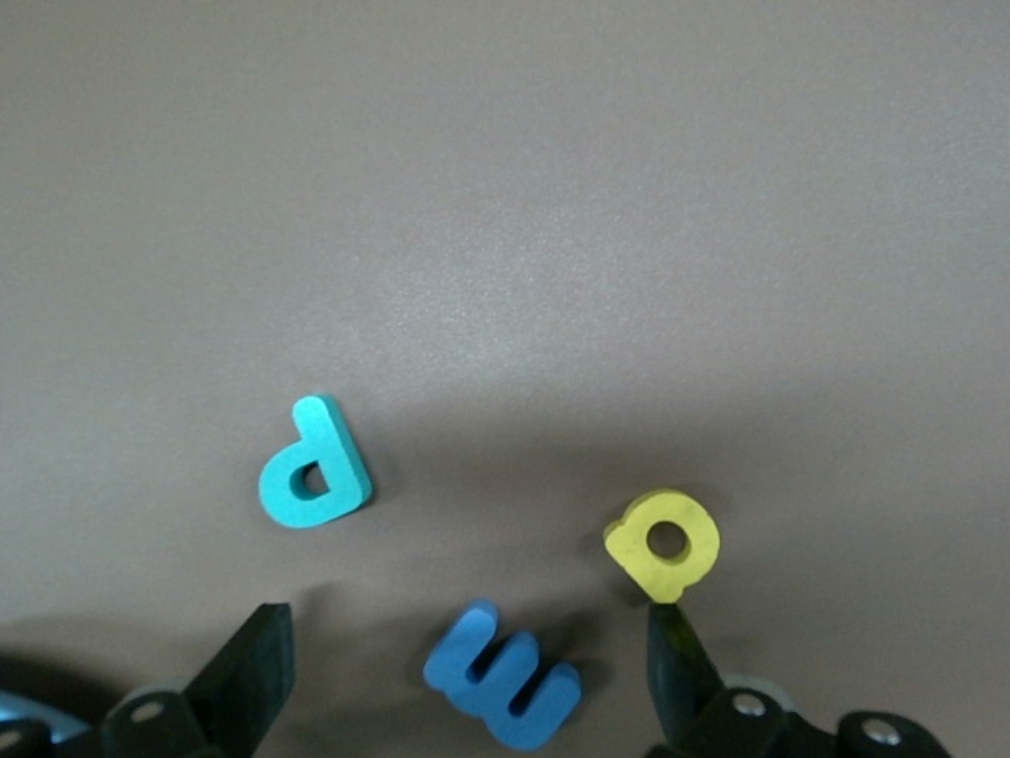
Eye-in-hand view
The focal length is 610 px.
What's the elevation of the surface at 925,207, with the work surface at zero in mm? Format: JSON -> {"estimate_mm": 0}
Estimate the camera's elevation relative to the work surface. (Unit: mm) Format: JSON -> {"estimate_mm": 161}
